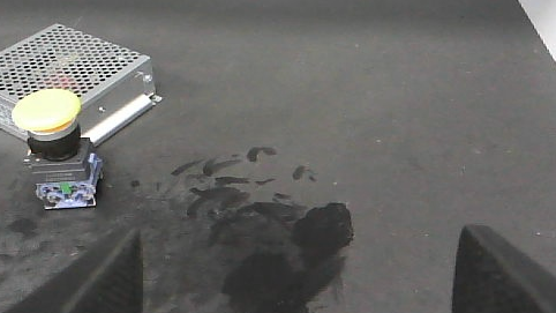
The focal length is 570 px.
The along-axis distance from the fingertips to the yellow-capped push-button switch near (44, 111) works out to 22.3 cm.
Lining my fingers up with the yellow-capped push-button switch near (44, 111) takes a sideways move of 14.9 cm to the left.
